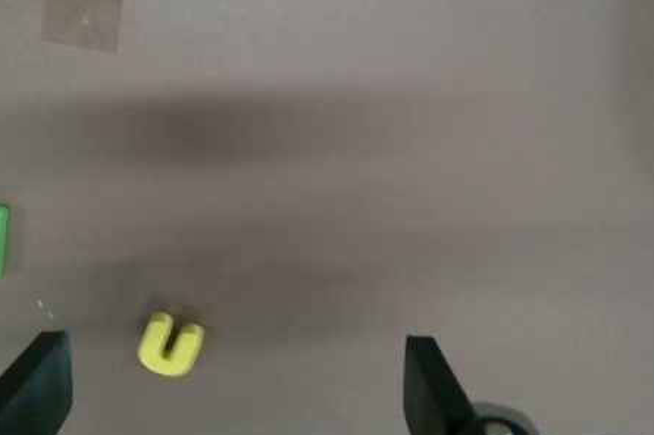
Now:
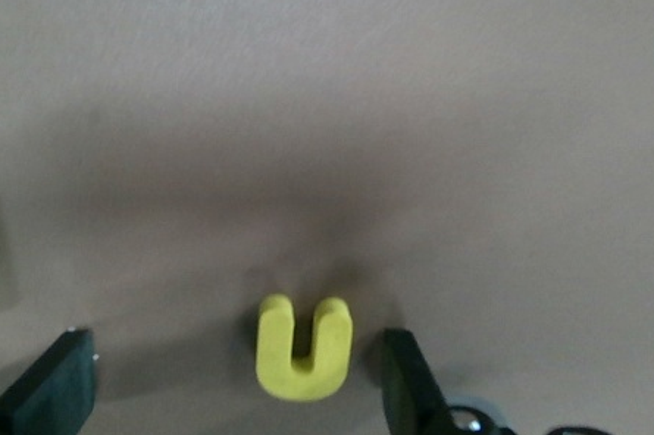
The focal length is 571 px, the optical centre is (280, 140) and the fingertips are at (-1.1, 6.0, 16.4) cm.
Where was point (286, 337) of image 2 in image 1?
[161, 337]
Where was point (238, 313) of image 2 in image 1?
[140, 317]
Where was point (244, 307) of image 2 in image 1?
[143, 315]
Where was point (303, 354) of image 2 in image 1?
[167, 349]
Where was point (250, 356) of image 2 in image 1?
[139, 341]
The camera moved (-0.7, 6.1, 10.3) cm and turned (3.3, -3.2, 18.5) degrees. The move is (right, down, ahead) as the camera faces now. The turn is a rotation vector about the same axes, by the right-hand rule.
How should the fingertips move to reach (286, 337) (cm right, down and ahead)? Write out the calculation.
Same point in image 1: (161, 337)
Lens distortion: small
Corrected for the turn = (161, 337) rotated by (-3.3, 3.2, -18.5) degrees = (266, 396)
Shift in y = 396 − 337 = 59 px
Pixels from centre = 396 − 140 = 256 px
Depth = (focal length × move down − pixels from centre × move ahead) ÷ shift = (571 × 6.1 − 256 × 10.3) ÷ 59 = (3483.1 − 2636.8) ÷ 59 = 846.3 ÷ 59 = 14.3 cm
Right of the camera = (x − centre x) × depth ÷ focal length = (286 − 280) × 14.3 ÷ 571 = 0.2 cm
Down from the camera = (y − centre y) × depth ÷ focal length = (337 − 140) × 14.3 ÷ 571 = 4.9 cm
From the fingertips = (right, down, depth) − fingertips = (0.2, 4.9, 14.3) − (-1.1, 6.0, 16.4) = (1.3, -1.1, -2.1) cm
Would the fingertips close on that exact spot? maybe
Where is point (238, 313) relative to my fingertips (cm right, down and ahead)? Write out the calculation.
Same point in image 1: (140, 317)
Lens distortion: small
Corrected for the turn = (140, 317) rotated by (-3.3, 3.2, -18.5) degrees = (239, 382)
Shift in y = 382 − 313 = 69 px
Pixels from centre = 382 − 140 = 242 px
Depth = (focal length × move down − pixels from centre × move ahead) ÷ shift = (571 × 6.1 − 242 × 10.3) ÷ 69 = (3483.1 − 2492.6) ÷ 69 = 990.5 ÷ 69 = 14.4 cm
Right of the camera = (x − centre x) × depth ÷ focal length = (238 − 280) × 14.4 ÷ 571 = -1.1 cm
Down from the camera = (y − centre y) × depth ÷ focal length = (313 − 140) × 14.4 ÷ 571 = 4.4 cm
From the fingertips = (right, down, depth) − fingertips = (-1.1, 4.4, 14.4) − (-1.1, 6.0, 16.4) = (0.0, -1.6, -2.0) cm
Would the fingertips close on that exact spot? no
